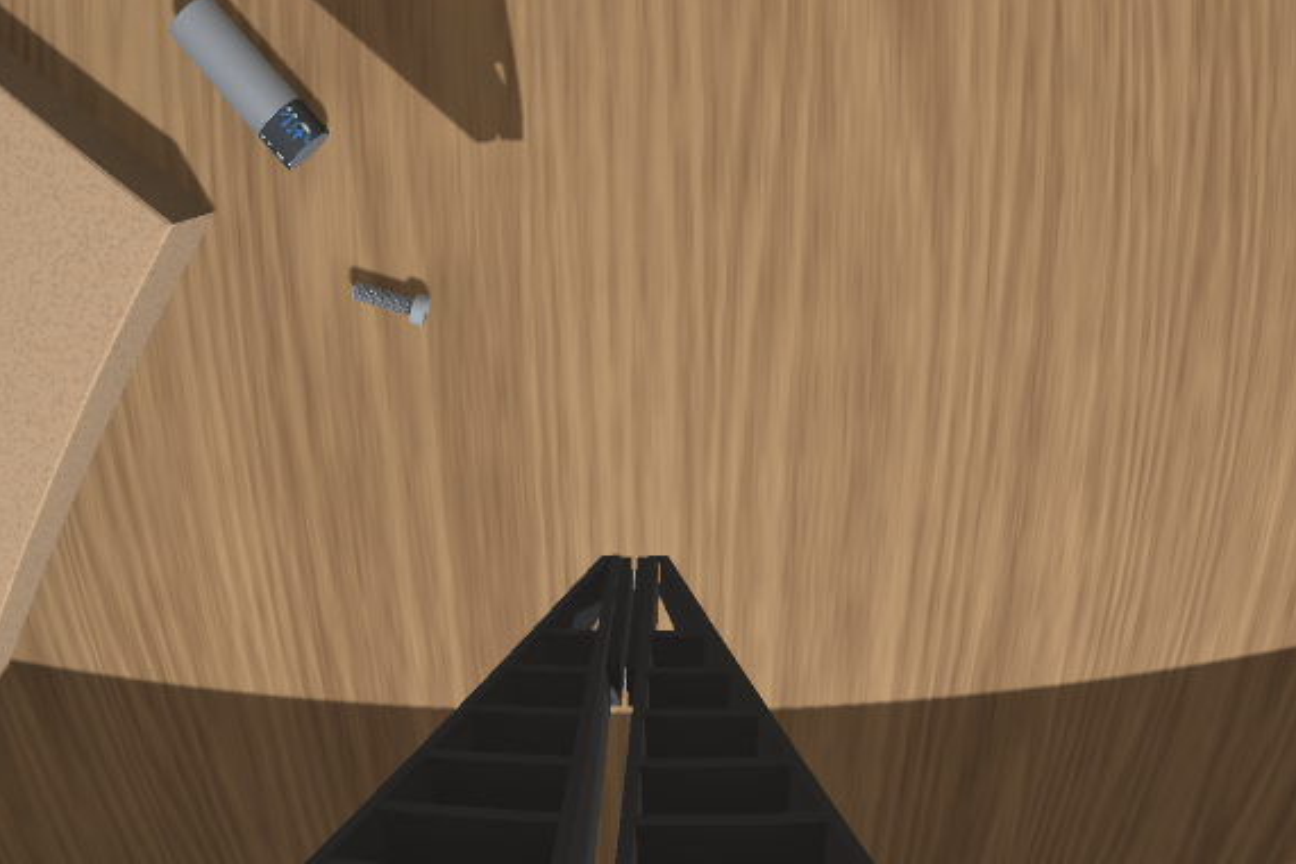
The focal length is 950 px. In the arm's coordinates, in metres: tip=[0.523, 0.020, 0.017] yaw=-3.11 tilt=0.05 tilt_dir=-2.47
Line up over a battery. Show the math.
Battery: at (248, 82)
Going straight down, the gripper lands at: (640, 402)
Offset right in the picture ≈ -0.095 m
Offset up in the picture ≈ 0.087 m
Picture right, in the arm's axes = (cos(yaw), sin(yaw)) = (cos(-3.11), sin(-3.11)) = (-1.000, -0.032)
Picture up, in the arm's axes = (-sin(yaw), cos(yaw)) = (0.032, -1.000)
Move = offset right * picture right + offset up * picture up = -0.095 * (-1.000, -0.032) + 0.087 * (0.032, -1.000) = (0.098, -0.084) m
Target = tip + move = (0.523, 0.020) + (0.098, -0.084) = (0.621, -0.064) m
Distance to move = sqrt(0.098^2 + (-0.084)^2) = 0.129 m
Already lined up (within 0.02 m)? 0.129 >= 0.02, so no
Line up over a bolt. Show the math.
Bolt: at (393, 302)
Going straight down, the gripper lands at: (640, 402)
Offset right in the picture ≈ -0.063 m
Offset up in the picture ≈ 0.029 m
Picture right, in the arm's axes = (cos(yaw), sin(yaw)) = (cos(-3.11), sin(-3.11)) = (-1.000, -0.032)
Picture up, in the arm's axes = (-sin(yaw), cos(yaw)) = (0.032, -1.000)
Move = offset right * picture right + offset up * picture up = -0.063 * (-1.000, -0.032) + 0.029 * (0.032, -1.000) = (0.064, -0.027) m
Target = tip + move = (0.523, 0.020) + (0.064, -0.027) = (0.587, -0.007) m
Distance to move = sqrt(0.064^2 + (-0.027)^2) = 0.069 m
Already lined up (within 0.02 m)? 0.069 >= 0.02, so no
